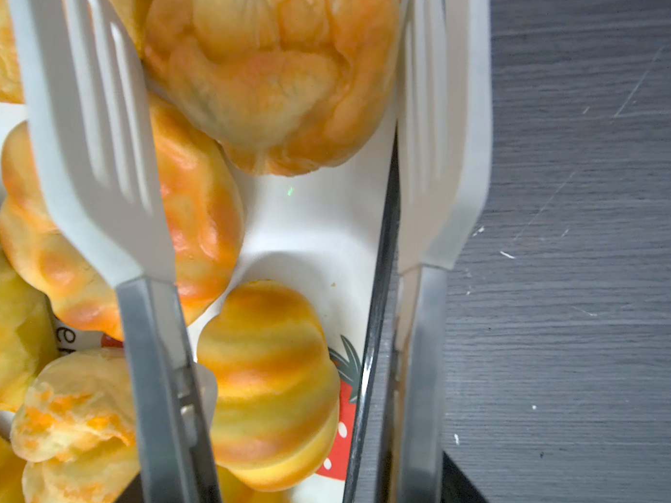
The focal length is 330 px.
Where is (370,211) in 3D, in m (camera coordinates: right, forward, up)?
(0.015, 0.151, 0.017)

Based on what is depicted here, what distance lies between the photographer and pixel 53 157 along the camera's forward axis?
51 millimetres

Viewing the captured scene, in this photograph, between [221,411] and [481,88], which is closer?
[481,88]

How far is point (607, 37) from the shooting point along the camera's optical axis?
0.480ft

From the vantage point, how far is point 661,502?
0.659 ft

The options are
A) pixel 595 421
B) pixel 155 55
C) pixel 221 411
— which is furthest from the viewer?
pixel 595 421

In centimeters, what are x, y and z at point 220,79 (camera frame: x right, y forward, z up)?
(-3.5, 9.4, 4.9)

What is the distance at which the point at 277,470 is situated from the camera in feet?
0.421

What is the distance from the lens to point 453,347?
17.5cm

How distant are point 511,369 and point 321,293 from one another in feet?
0.346

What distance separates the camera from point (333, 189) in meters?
0.149

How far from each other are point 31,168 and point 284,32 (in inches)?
4.30

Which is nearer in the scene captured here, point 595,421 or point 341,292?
point 341,292

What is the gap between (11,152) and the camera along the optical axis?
0.376 ft

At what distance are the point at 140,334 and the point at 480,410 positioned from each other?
7.10 inches

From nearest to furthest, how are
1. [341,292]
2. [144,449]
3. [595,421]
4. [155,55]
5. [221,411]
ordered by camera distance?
1. [144,449]
2. [155,55]
3. [221,411]
4. [341,292]
5. [595,421]

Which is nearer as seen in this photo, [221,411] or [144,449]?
[144,449]

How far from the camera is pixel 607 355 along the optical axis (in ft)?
0.587

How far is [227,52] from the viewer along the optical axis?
0.309 ft

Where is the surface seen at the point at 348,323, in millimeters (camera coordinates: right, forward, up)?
(5, 163, -33)

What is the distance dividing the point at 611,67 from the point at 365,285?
133mm

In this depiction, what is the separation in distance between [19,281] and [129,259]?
0.127 meters

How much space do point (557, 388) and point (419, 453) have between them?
15.5cm
